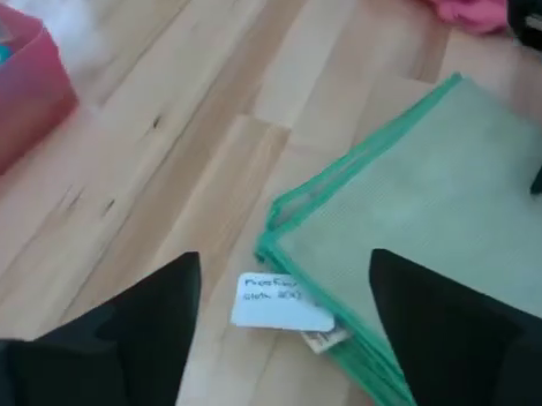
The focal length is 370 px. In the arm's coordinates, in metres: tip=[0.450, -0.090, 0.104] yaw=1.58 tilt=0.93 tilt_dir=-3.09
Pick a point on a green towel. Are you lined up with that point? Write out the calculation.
Green towel: at (423, 194)
Going straight down, the gripper lands at: (280, 347)
Offset right in the picture ≈ 0.095 m
Offset up in the picture ≈ 0.088 m
Picture right, in the arm's axes = (cos(yaw), sin(yaw)) = (cos(1.58), sin(1.58)) = (-0.009, 1.000)
Picture up, in the arm's axes = (-sin(yaw), cos(yaw)) = (-1.000, -0.009)
Move = offset right * picture right + offset up * picture up = 0.095 * (-0.009, 1.000) + 0.088 * (-1.000, -0.009) = (-0.089, 0.094) m
Target = tip + move = (0.450, -0.090) + (-0.089, 0.094) = (0.361, 0.004) m
Distance to move = sqrt((-0.089)^2 + 0.094^2) = 0.129 m
Lined up (within 0.02 m)? 0.129 >= 0.02, so no
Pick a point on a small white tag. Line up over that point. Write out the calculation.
Small white tag: at (275, 306)
Going straight down, the gripper lands at: (280, 347)
Offset right in the picture ≈ -0.002 m
Offset up in the picture ≈ 0.016 m
Picture right, in the arm's axes = (cos(yaw), sin(yaw)) = (cos(1.58), sin(1.58)) = (-0.009, 1.000)
Picture up, in the arm's axes = (-sin(yaw), cos(yaw)) = (-1.000, -0.009)
Move = offset right * picture right + offset up * picture up = -0.002 * (-0.009, 1.000) + 0.016 * (-1.000, -0.009) = (-0.016, -0.002) m
Target = tip + move = (0.450, -0.090) + (-0.016, -0.002) = (0.434, -0.092) m
Distance to move = sqrt((-0.016)^2 + (-0.002)^2) = 0.016 m
Lined up before the move (within 0.02 m)? 0.016 < 0.02, so yes
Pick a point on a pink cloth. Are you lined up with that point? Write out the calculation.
Pink cloth: at (469, 8)
Going straight down, the gripper lands at: (280, 347)
Offset right in the picture ≈ 0.169 m
Offset up in the picture ≈ 0.257 m
Picture right, in the arm's axes = (cos(yaw), sin(yaw)) = (cos(1.58), sin(1.58)) = (-0.009, 1.000)
Picture up, in the arm's axes = (-sin(yaw), cos(yaw)) = (-1.000, -0.009)
Move = offset right * picture right + offset up * picture up = 0.169 * (-0.009, 1.000) + 0.257 * (-1.000, -0.009) = (-0.259, 0.167) m
Target = tip + move = (0.450, -0.090) + (-0.259, 0.167) = (0.191, 0.077) m
Distance to move = sqrt((-0.259)^2 + 0.167^2) = 0.308 m
Lined up (within 0.02 m)? 0.308 >= 0.02, so no
